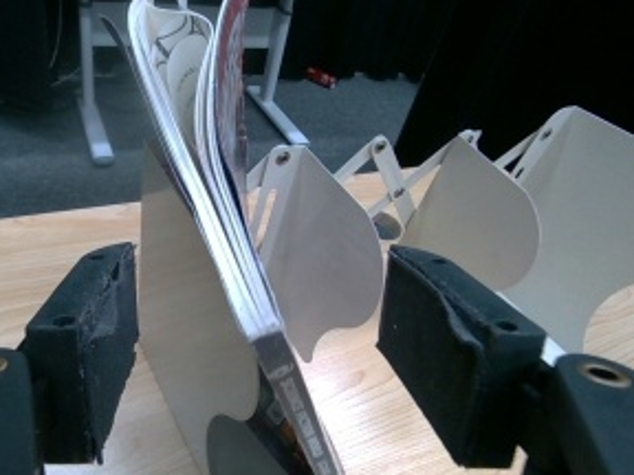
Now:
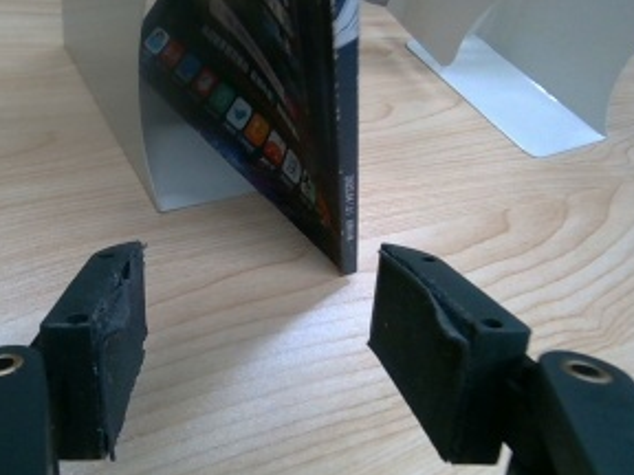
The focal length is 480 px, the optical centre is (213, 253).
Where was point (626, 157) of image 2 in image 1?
hidden
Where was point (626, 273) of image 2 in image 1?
out of view
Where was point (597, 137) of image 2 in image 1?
hidden
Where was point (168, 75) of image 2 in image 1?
hidden
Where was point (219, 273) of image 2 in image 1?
out of view
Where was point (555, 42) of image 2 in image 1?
[533, 285]
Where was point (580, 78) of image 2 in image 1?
[557, 318]
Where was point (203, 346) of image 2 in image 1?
out of view
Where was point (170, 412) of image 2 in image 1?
out of view
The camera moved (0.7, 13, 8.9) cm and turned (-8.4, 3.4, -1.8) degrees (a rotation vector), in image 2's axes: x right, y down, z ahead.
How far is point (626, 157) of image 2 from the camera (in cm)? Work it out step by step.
Same point in image 1: hidden, so can't triangulate
Depth by eye ≈ 33.2 cm
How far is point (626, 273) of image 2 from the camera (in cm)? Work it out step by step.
Same point in image 1: out of view, so can't triangulate
Depth by eye ≈ 25.4 cm
